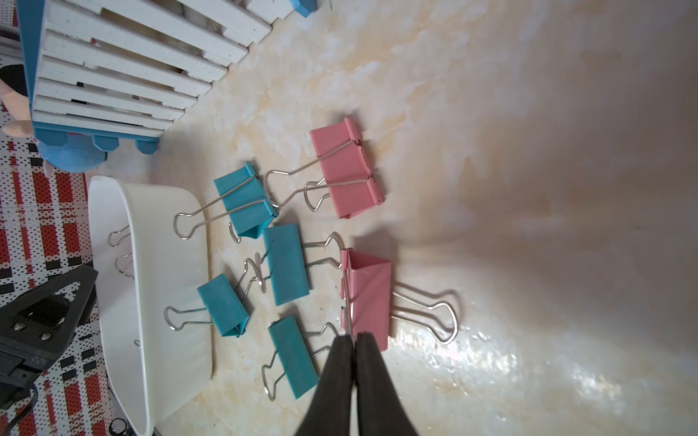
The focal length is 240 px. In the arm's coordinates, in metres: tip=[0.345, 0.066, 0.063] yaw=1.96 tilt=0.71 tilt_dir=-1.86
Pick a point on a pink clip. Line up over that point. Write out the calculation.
Pink clip: at (370, 298)
Spot straight below the gripper: (405, 306)
Offset right in the picture ~ -0.014 m
Offset up in the picture ~ 0.006 m
Picture right, in the arm's axes = (cos(yaw), sin(yaw)) = (cos(1.96), sin(1.96)) = (-0.379, 0.925)
Picture up, in the arm's axes = (-sin(yaw), cos(yaw)) = (-0.925, -0.379)
Move = offset right * picture right + offset up * picture up = -0.014 * (-0.379, 0.925) + 0.006 * (-0.925, -0.379) = (0.000, -0.015) m
Target = tip + move = (0.345, 0.066) + (0.000, -0.015) = (0.345, 0.051) m
Distance to move = sqrt(0.000**2 + (-0.015)**2) = 0.015 m
Lined up before the move (within 0.02 m)? 0.015 < 0.02, so yes
